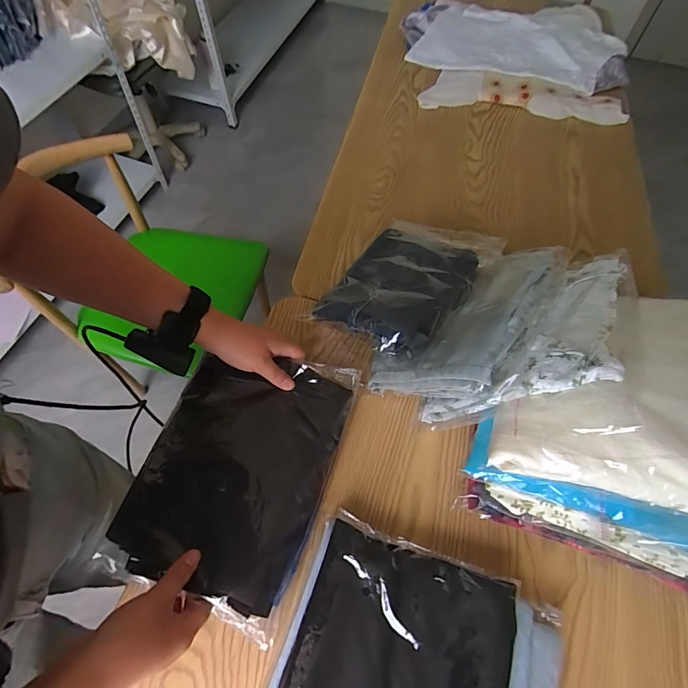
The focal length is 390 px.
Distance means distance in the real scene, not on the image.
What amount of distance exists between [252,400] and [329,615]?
0.753 ft

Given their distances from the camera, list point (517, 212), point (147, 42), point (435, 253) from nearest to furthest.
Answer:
1. point (435, 253)
2. point (517, 212)
3. point (147, 42)

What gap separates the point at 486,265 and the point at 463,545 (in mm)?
377

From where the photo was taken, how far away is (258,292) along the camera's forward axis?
46.04 inches

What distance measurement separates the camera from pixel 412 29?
1014 millimetres

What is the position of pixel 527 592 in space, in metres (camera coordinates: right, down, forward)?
(0.199, 0.270, 0.427)

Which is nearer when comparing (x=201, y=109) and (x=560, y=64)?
(x=560, y=64)

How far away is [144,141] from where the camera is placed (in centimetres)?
158.3

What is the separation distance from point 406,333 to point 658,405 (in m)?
0.25

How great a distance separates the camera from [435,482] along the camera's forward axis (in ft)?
1.57

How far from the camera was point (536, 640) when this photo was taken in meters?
0.37

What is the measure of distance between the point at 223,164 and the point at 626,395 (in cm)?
199.7

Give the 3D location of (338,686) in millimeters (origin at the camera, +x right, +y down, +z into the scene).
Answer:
(-5, 299, 343)

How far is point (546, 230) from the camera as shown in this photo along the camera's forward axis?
0.72 m

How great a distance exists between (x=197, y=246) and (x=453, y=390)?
0.89m

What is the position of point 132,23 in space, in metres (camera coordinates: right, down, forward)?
(-0.721, -1.096, 1.344)

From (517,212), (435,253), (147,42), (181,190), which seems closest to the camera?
(435,253)

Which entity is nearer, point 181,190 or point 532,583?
point 532,583

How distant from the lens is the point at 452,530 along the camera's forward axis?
45.3 centimetres

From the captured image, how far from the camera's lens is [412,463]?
0.49 metres

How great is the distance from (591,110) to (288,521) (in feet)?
3.49

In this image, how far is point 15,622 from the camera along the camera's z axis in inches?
12.74

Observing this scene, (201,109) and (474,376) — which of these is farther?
(201,109)
